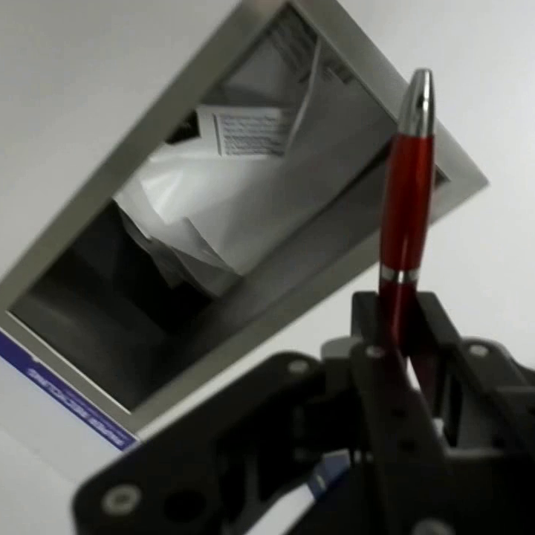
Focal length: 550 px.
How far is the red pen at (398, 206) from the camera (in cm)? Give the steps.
Real span ~ 1.2 cm
Opposite edges: (383, 204), (428, 210)
Apparent span = sqrt((428 - 383)**2 + (210 - 204)**2) = 45 px
Depth = focal length * real span / apparent span = 550 * 1.2 / 45 = 14.7 cm
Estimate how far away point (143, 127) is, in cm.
32.6
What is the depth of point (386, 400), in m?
0.102
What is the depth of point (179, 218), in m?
0.468
